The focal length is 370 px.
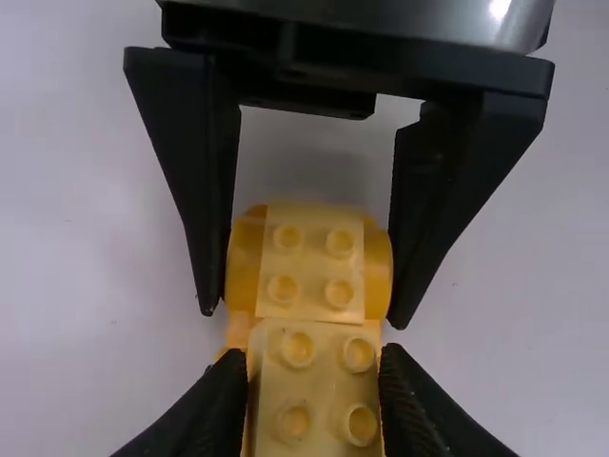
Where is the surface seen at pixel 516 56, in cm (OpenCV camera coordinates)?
(4.8, -4.2, 8.8)

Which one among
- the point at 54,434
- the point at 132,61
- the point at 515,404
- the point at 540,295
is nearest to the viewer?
the point at 132,61

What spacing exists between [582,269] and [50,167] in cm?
24.5

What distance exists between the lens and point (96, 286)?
141 millimetres

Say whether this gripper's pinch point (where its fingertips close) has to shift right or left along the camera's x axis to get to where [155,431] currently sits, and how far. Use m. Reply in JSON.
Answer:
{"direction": "left", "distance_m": 0.025}

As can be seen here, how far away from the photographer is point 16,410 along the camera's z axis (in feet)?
0.40

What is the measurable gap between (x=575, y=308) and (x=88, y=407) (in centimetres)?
19.7

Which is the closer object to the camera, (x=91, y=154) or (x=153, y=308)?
(x=153, y=308)

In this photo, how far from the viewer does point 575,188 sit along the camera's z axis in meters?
0.19

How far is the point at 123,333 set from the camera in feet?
0.44

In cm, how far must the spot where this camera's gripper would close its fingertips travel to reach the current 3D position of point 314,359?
0.3

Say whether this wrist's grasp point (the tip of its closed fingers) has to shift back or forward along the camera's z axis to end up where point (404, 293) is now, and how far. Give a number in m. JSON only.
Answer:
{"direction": "forward", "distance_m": 0.025}

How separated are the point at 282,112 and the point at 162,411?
0.467 ft

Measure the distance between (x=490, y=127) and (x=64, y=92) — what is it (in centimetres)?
19.1

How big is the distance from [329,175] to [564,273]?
118 millimetres

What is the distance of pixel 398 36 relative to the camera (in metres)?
0.08

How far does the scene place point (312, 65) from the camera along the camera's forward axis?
0.289 feet

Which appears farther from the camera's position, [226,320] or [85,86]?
[85,86]

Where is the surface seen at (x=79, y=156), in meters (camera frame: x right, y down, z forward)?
(-0.104, -0.034, 0.165)

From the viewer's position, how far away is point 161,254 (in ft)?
0.49

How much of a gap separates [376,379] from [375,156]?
120 mm

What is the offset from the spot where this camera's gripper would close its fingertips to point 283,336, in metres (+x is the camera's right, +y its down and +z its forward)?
(-0.008, -0.008, 0.000)

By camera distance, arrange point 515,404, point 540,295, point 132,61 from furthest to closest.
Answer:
point 540,295, point 515,404, point 132,61

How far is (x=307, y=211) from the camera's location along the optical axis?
11.7cm

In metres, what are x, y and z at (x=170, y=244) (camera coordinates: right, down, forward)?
(-0.058, 0.005, 0.153)

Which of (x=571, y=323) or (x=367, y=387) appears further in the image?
(x=571, y=323)

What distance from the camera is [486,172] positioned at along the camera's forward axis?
3.89 inches
